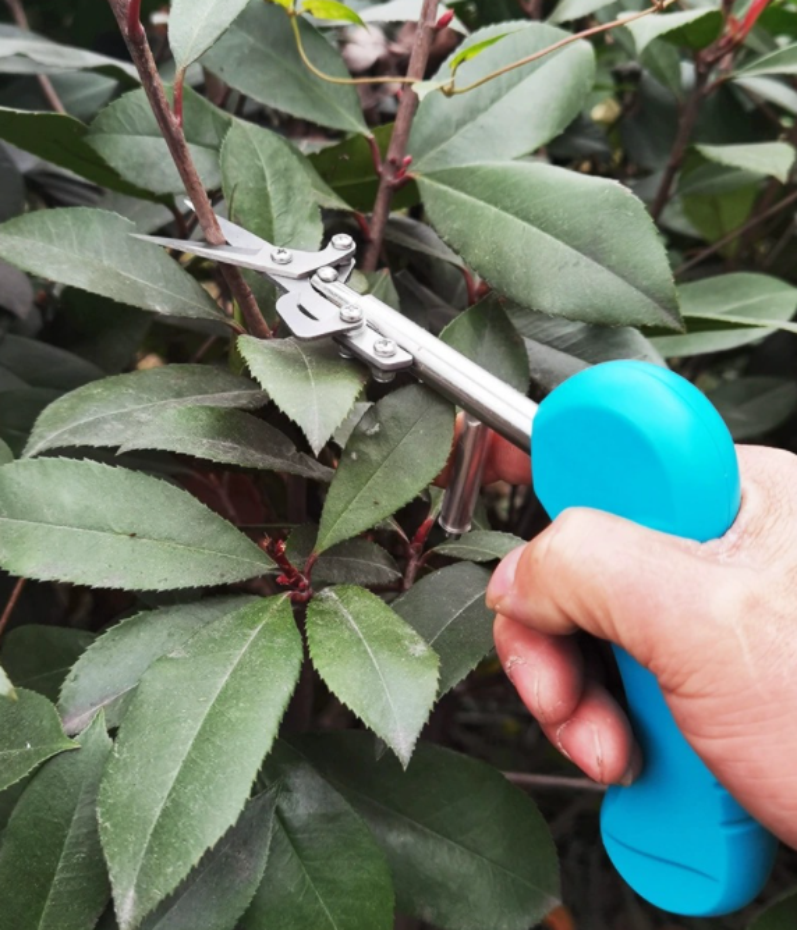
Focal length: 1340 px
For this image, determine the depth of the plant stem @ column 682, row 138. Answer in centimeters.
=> roughly 53.8 cm
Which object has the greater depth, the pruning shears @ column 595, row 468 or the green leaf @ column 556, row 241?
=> the green leaf
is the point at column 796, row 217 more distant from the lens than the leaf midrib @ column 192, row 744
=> yes
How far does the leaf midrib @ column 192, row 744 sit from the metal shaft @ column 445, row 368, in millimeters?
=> roughly 121 mm
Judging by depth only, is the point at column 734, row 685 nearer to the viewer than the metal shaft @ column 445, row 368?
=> yes
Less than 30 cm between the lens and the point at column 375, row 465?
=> no
